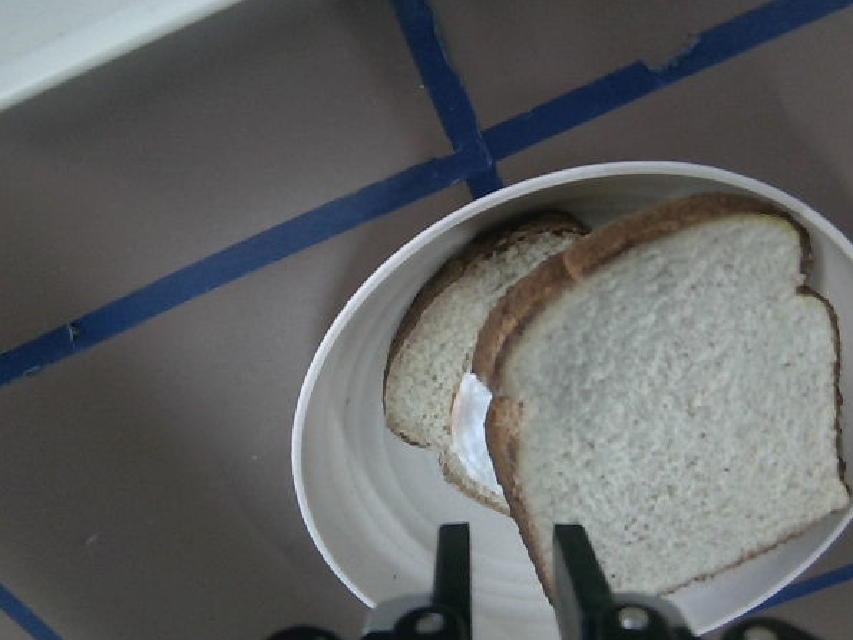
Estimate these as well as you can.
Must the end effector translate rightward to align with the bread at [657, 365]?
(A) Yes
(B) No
(A)
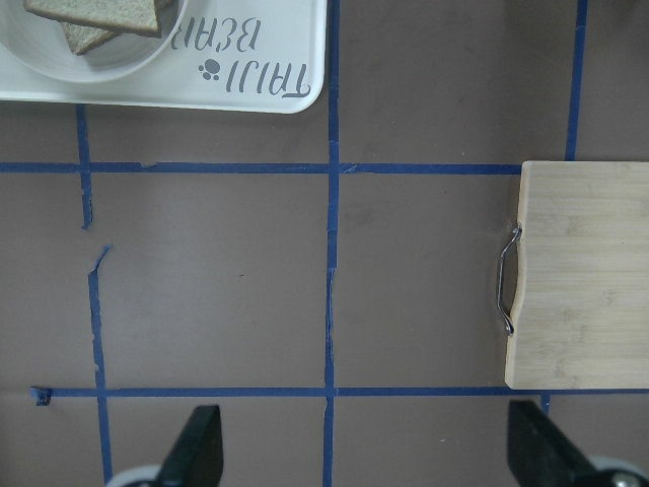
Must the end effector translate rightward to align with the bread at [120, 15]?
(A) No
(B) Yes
(A)
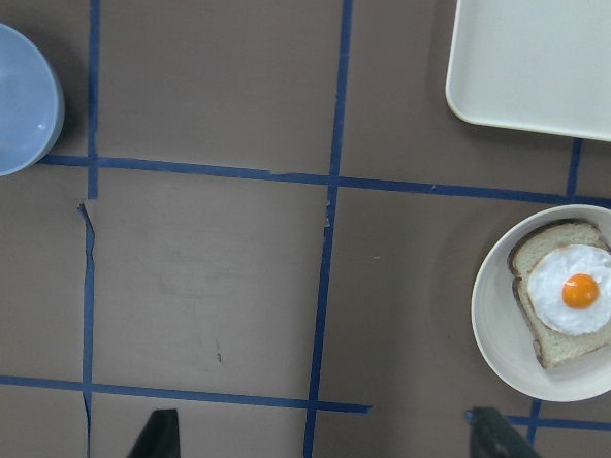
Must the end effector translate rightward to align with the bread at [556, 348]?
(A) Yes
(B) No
(A)
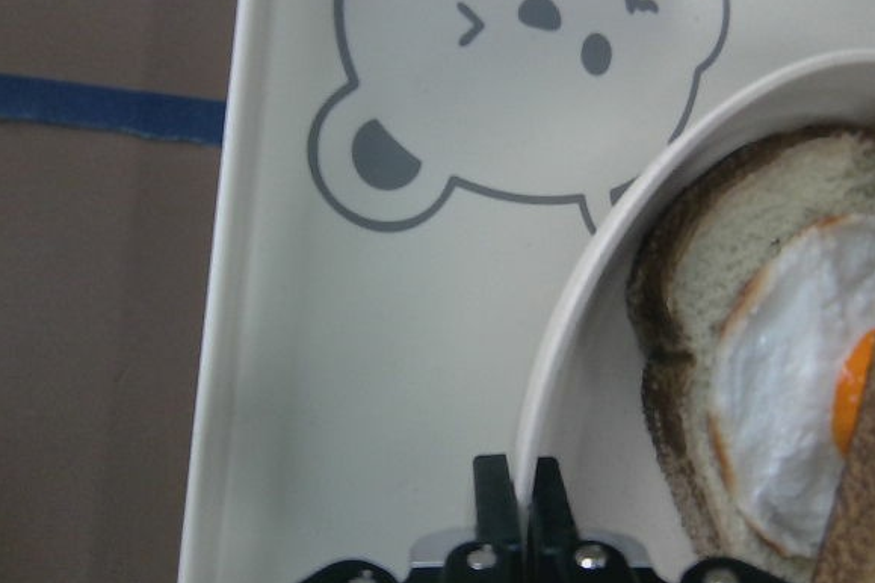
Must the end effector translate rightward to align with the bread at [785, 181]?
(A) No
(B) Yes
(B)
